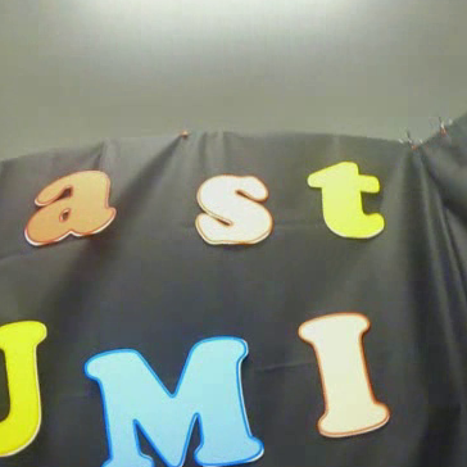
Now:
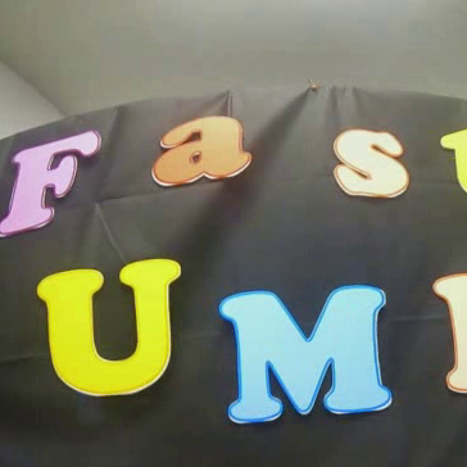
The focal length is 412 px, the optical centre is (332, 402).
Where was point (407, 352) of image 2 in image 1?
[275, 400]
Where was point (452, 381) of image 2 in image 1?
[323, 426]
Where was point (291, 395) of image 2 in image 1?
[161, 452]
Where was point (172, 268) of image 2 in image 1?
[38, 330]
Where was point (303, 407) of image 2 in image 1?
[174, 463]
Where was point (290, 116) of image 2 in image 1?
[158, 166]
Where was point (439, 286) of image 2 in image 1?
[304, 330]
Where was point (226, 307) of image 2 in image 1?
[91, 367]
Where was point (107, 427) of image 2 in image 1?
out of view
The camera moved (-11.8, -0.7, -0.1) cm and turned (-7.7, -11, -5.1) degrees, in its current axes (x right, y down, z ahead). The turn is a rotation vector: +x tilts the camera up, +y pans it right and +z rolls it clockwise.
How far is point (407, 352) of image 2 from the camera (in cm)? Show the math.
Same point in image 1: (275, 400)
Lens distortion: too large to triangulate
Depth by eye ≈ 90.0 cm
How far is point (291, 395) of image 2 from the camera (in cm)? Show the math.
Same point in image 1: (161, 452)
Lens distortion: too large to triangulate
Depth by eye ≈ 86.1 cm
